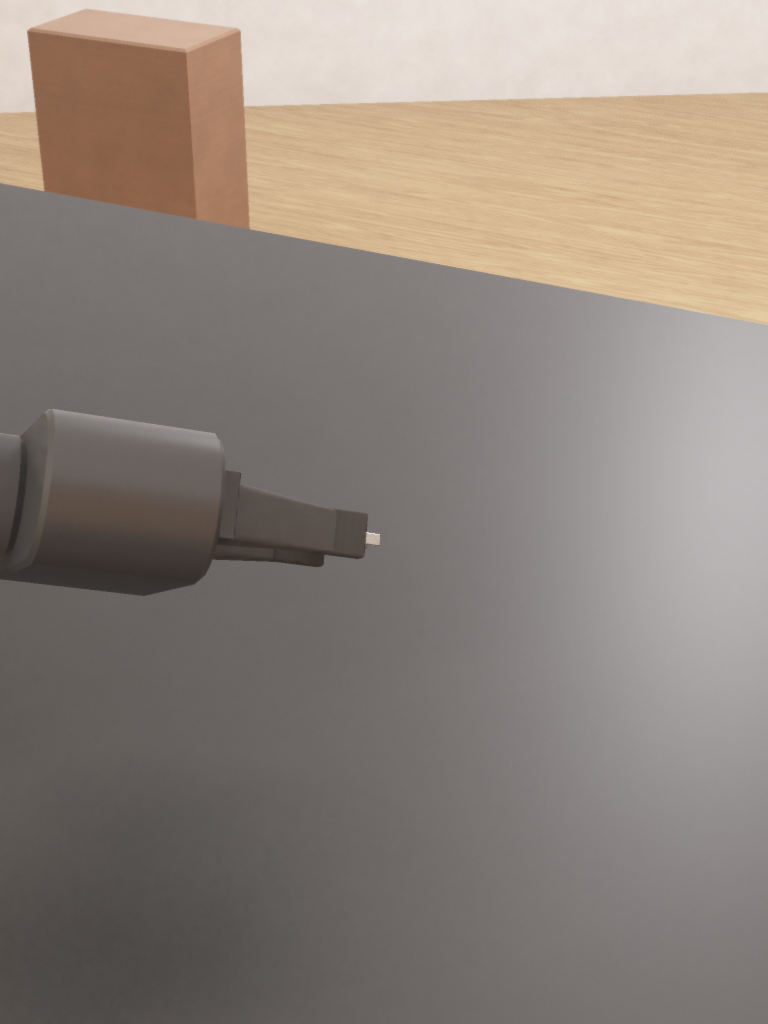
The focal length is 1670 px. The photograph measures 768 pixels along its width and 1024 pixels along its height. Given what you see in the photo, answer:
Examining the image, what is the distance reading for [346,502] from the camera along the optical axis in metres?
0.88

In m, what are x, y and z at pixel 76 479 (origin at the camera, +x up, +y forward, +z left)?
(0.011, 0.561, 0.103)

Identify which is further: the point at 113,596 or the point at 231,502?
the point at 113,596

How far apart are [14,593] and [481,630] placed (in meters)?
0.23

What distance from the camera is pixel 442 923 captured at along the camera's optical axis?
60.7 cm

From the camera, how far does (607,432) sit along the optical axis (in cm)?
94.7

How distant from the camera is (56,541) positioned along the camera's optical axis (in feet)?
1.85

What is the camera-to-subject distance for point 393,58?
381.5 cm

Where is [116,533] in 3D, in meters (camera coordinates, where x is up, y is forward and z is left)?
(-0.007, 0.568, 0.091)

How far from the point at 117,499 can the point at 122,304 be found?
57.0 centimetres

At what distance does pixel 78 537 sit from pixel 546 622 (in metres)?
0.28

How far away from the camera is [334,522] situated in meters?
0.63

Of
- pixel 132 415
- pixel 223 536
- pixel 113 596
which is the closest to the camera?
pixel 223 536

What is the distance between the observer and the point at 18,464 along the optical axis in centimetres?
60.3

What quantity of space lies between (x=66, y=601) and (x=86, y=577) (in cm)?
19.1

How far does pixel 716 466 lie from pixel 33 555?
17.97 inches

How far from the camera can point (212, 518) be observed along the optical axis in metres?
0.58

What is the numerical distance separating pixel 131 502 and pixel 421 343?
0.51 m

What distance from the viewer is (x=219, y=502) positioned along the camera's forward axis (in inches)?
22.71

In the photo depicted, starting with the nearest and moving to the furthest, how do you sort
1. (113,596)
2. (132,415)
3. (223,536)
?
1. (223,536)
2. (113,596)
3. (132,415)

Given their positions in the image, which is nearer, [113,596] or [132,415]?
[113,596]

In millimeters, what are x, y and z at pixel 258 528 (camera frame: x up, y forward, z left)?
(-6, 605, 45)
